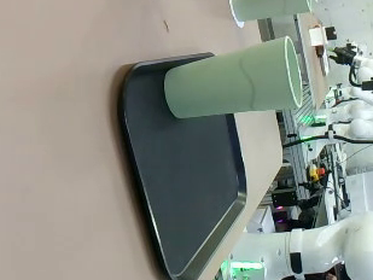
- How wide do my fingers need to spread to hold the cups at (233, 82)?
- Somewhere near 2.7 inches.
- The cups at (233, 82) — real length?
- 6.6 inches or so.
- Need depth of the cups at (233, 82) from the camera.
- About 19.5 inches.
